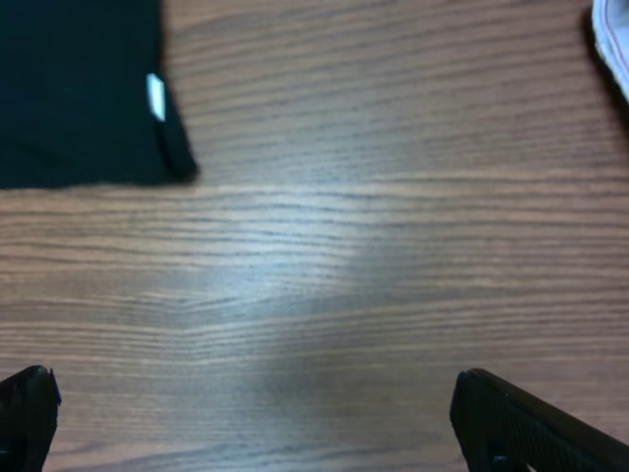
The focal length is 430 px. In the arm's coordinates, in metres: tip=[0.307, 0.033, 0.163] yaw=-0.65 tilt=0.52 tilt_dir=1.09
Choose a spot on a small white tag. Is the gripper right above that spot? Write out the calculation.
Small white tag: pixel (155, 83)
Spot straight below the gripper: (282, 312)
Gap right in the image ≈ -0.086 m
Gap up in the image ≈ 0.152 m
Image right, in the arm's axes = (cos(yaw), sin(yaw)) = (cos(-0.65), sin(-0.65)) = (0.796, -0.605)
Image up, in the arm's axes = (-sin(yaw), cos(yaw)) = (0.605, 0.796)
Move = gap right * image right + gap up * image up = -0.086 * (0.796, -0.605) + 0.152 * (0.605, 0.796) = (0.024, 0.173) m
Goal = tip + move = (0.307, 0.033) + (0.024, 0.173) = (0.331, 0.206) m
Length of the move = sqrt(0.024^2 + 0.173^2) = 0.175 m
Lined up (within 0.02 m)? 0.175 >= 0.02, so no
